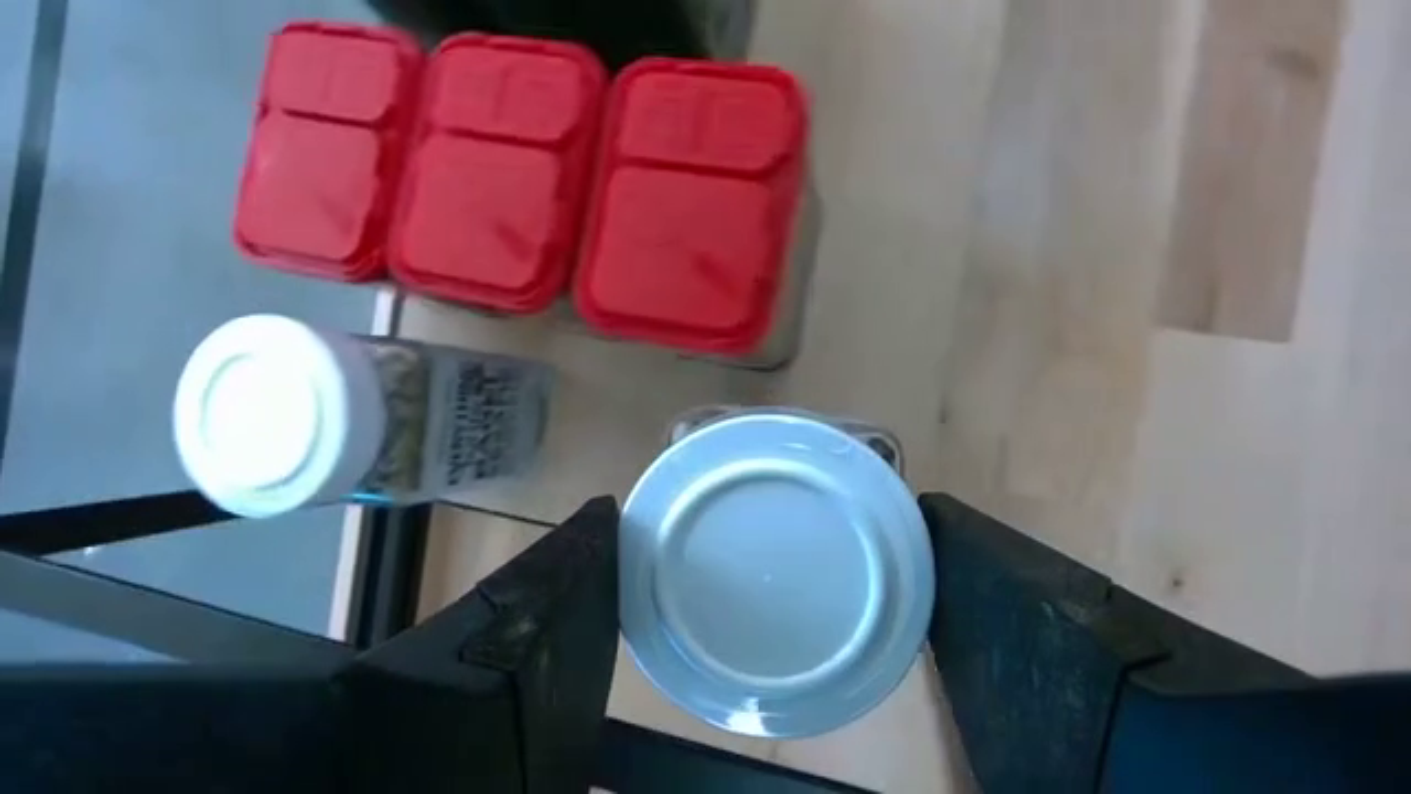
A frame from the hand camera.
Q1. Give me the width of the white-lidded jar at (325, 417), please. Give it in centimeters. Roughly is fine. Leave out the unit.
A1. 4

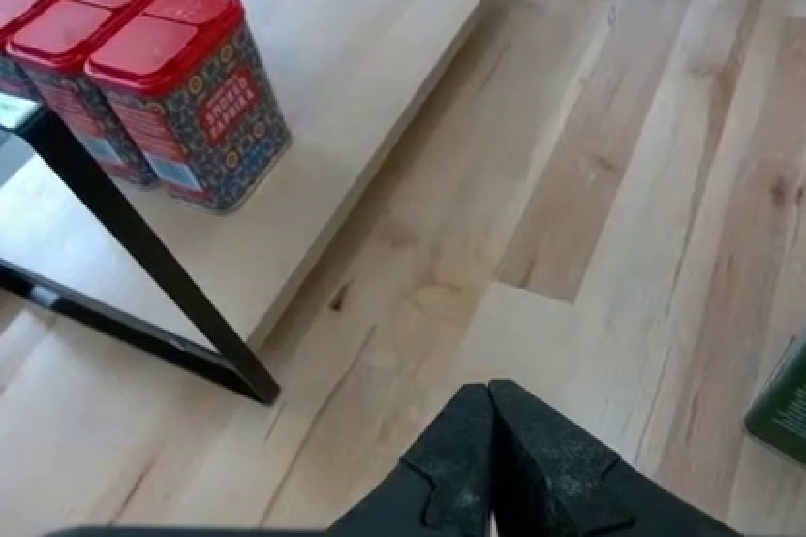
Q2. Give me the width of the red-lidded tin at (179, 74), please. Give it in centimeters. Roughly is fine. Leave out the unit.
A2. 7

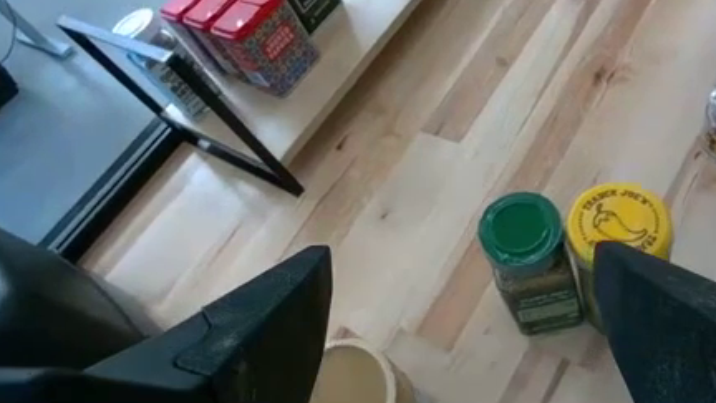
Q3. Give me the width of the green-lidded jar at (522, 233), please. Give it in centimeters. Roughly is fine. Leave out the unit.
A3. 4

